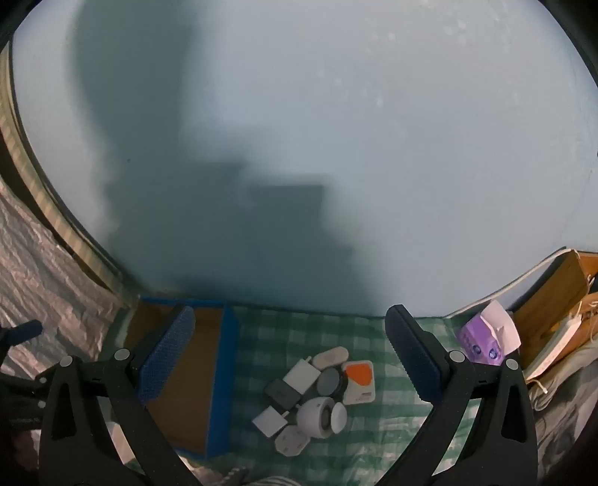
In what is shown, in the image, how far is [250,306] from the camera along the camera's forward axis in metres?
0.536

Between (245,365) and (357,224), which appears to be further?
(245,365)

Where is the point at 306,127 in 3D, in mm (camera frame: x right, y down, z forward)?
(15, -116, 209)

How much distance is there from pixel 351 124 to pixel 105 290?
743 millimetres

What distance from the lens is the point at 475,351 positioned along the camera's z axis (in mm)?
343

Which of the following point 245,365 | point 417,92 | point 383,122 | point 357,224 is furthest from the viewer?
point 245,365

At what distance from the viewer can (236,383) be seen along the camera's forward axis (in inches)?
16.19

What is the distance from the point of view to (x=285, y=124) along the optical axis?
0.691 ft

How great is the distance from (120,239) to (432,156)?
622 mm

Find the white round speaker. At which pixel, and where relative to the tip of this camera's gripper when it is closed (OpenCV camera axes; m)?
(321, 417), offset (0.049, 0.251, 0.172)

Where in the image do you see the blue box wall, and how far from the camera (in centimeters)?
(221, 381), 34.5 centimeters

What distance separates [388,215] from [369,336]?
0.989 ft

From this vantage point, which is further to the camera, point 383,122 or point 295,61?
point 383,122

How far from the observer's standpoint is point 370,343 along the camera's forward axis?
442 millimetres

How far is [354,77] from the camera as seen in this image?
6.32 inches

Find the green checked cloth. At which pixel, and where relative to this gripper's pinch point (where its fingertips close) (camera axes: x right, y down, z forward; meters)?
(269, 337), offset (-0.050, 0.170, 0.351)

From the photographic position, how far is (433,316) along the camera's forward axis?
1.480 feet

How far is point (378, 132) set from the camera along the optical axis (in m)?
0.196

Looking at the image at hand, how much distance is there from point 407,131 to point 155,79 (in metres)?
0.279

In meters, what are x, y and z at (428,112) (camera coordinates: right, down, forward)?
(0.130, -0.124, 0.164)
